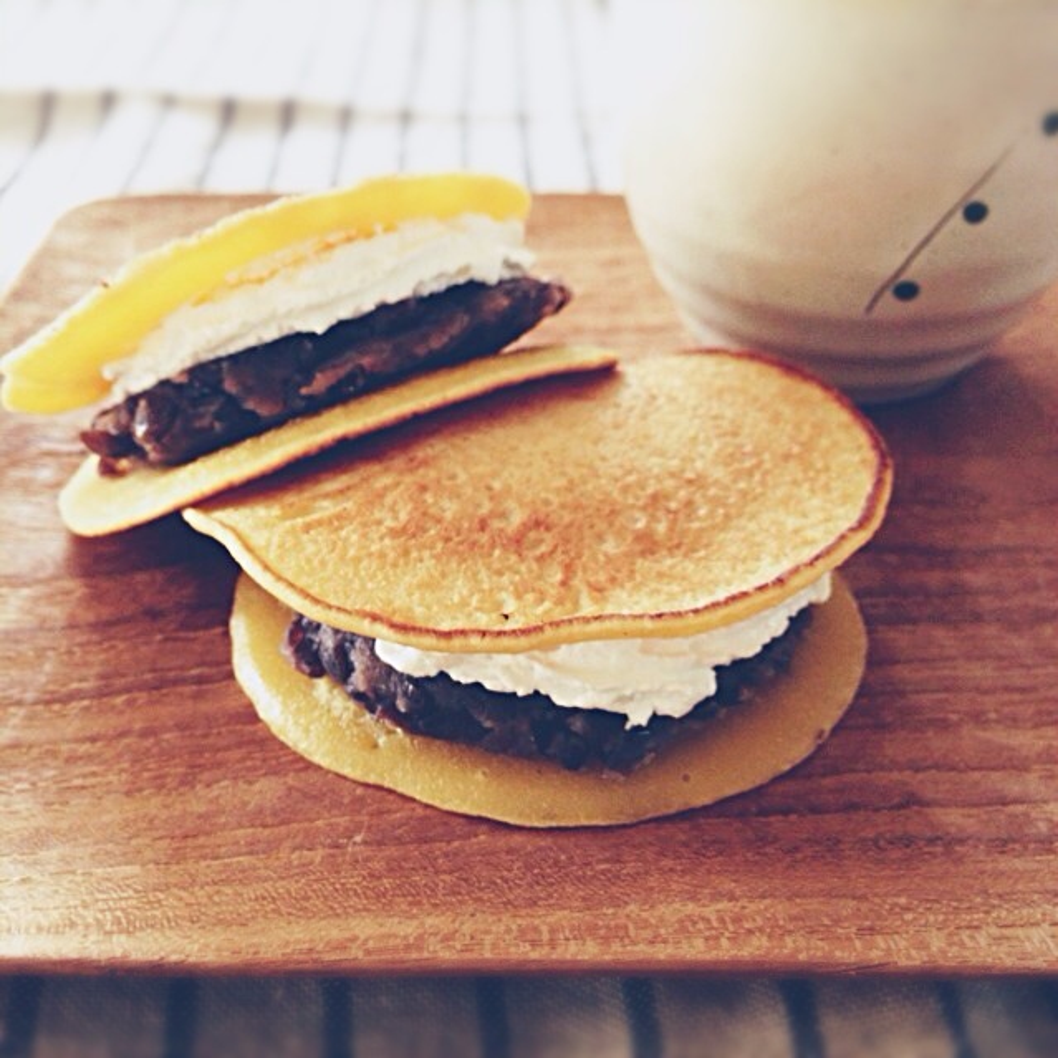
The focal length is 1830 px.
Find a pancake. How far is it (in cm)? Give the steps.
Pixel: (573, 510)
Edges: (201, 530), (886, 466)
Size in pixels = √((886 − 201)² + (530 − 466)²) = 688 px
Actual size ≈ 10.0 cm
Distance = focal length × actual size / size in pixels = 1830 × 10.0 / 688 = 26.6 cm
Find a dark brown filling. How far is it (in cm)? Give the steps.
Pixel: (517, 712)
Edges: (288, 658), (785, 668)
Size in pixels = √((785 − 288)² + (668 − 658)²) = 497 px
Actual size ≈ 7.1 cm
Distance = focal length × actual size / size in pixels = 1830 × 7.1 / 497 = 26.1 cm
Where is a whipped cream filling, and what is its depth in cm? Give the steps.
Pixel: (616, 663)
Edges: (388, 663), (828, 596)
Size in pixels = √((828 − 388)² + (663 − 596)²) = 445 px
Actual size ≈ 6.2 cm
Distance = focal length × actual size / size in pixels = 1830 × 6.2 / 445 = 25.5 cm
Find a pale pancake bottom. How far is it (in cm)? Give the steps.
Pixel: (545, 783)
Edges: (262, 719), (823, 734)
Size in pixels = √((823 − 262)² + (734 − 719)²) = 561 px
Actual size ≈ 8.1 cm
Distance = focal length × actual size / size in pixels = 1830 × 8.1 / 561 = 26.4 cm
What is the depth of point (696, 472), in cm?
27.5
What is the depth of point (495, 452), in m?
0.279
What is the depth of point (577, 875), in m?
0.247
